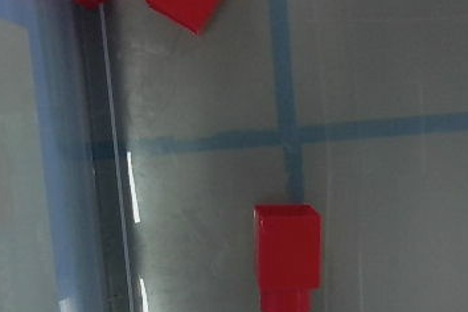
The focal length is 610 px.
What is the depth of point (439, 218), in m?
0.339
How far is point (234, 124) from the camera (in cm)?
32.8
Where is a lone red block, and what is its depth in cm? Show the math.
Location: (288, 258)
Endpoints: (257, 263), (321, 263)
Apparent size = 321 - 257 = 64 px
Physical size ≈ 3.2 cm
Distance = focal length * physical size / apparent size = 610 * 3.2 / 64 = 30.5 cm
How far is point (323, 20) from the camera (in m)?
0.322
